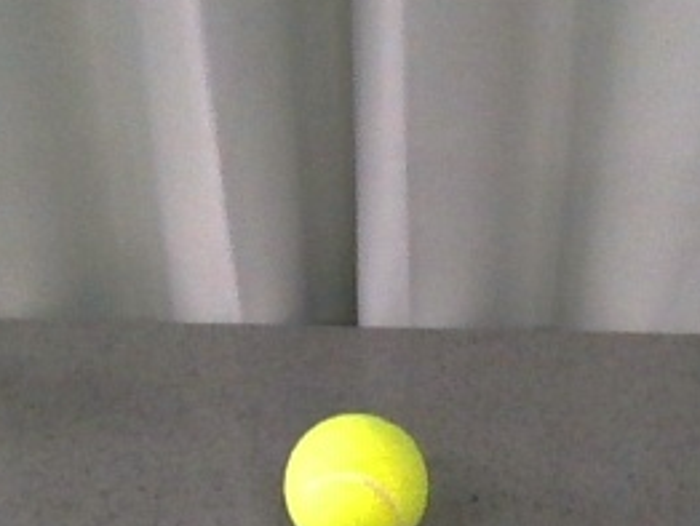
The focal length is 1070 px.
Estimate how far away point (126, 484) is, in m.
0.56
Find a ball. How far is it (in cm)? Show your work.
Location: (356, 468)
Opposite edges: (284, 485), (426, 485)
Size in pixels = 426 − 284 = 142 px
Physical size ≈ 6.5 cm
Distance from the camera = focal length × physical size / size in pixels = 1070 × 6.5 / 142 = 49.0 cm
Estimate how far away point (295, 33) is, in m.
0.64
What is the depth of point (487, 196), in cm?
68.2
